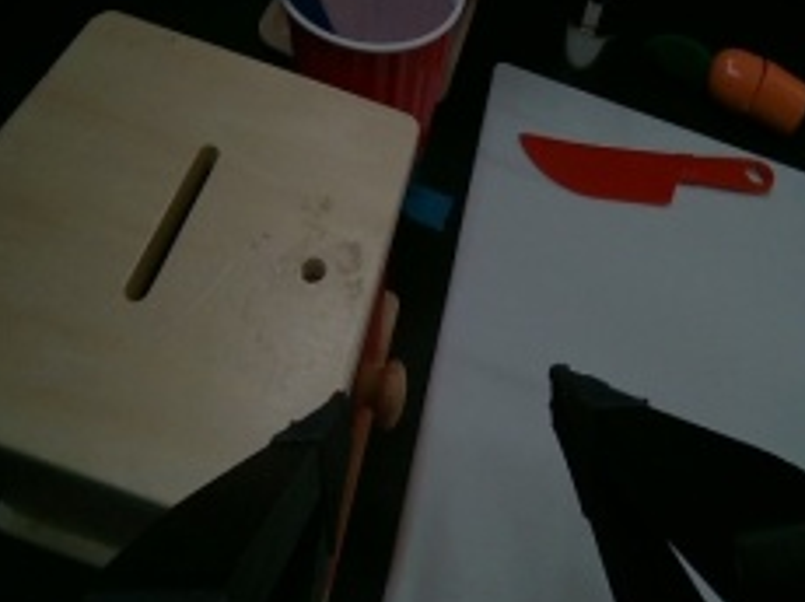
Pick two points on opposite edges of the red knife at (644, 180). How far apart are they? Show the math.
True size ≈ 3.6 cm
Opposite edges: (642, 199), (648, 151)
Apparent size = √((648 - 642)² + (199 - 151)²) = 48 px
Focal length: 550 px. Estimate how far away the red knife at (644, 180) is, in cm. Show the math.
Depth = focal length × true size / apparent size = 550 × 3.6 / 48 = 41.2 cm
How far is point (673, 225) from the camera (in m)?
0.382
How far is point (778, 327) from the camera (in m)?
0.358
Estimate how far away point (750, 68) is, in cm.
43.4
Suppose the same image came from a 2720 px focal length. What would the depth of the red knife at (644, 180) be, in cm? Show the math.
Depth = focal length × true size / apparent size = 2720 × 3.6 / 48 = 204.0 cm
